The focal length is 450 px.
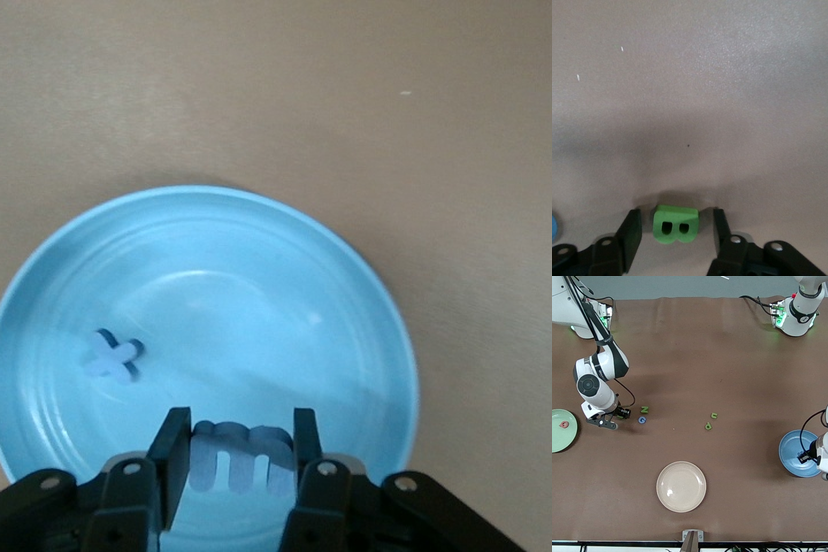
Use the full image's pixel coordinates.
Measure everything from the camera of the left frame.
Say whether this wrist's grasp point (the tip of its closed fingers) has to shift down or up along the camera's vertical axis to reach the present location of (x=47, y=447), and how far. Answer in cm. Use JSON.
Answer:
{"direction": "down", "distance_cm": 2.2}

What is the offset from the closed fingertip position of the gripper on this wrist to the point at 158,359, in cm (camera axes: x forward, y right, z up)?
(5.6, -4.5, 2.3)

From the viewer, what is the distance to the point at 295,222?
0.19 m

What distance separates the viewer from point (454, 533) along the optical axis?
0.301ft

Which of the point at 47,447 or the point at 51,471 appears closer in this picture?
the point at 51,471

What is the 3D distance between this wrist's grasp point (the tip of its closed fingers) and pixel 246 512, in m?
0.09

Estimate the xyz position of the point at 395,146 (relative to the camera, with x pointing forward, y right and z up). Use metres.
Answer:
(0.209, 0.055, 0.060)

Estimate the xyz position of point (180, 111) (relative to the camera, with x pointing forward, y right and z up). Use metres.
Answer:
(0.205, -0.044, 0.076)

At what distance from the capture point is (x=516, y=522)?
244 millimetres

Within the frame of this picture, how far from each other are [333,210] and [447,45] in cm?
8.9

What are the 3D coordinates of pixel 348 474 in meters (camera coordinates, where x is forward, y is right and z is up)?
(0.115, 0.019, -0.052)

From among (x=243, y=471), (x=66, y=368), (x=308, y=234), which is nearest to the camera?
(x=243, y=471)

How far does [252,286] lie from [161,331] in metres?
0.05

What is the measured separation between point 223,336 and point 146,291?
43mm

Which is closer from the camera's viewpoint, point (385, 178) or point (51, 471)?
point (51, 471)

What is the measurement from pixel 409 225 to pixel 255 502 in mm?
162

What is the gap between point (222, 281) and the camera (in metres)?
0.21

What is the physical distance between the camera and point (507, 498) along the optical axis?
24.1 cm

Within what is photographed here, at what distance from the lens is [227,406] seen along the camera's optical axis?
0.22 metres

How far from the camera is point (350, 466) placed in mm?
141

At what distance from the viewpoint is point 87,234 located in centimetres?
19.4

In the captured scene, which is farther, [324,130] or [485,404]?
[485,404]

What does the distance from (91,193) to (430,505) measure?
0.19 meters

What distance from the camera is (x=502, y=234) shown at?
0.22 m

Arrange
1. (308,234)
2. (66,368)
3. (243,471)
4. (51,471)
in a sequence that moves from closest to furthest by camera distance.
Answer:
(51,471) < (243,471) < (308,234) < (66,368)

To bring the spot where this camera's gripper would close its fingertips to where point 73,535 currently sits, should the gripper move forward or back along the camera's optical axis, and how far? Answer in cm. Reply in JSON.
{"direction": "back", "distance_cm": 6.0}

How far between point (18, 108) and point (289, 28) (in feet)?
0.43
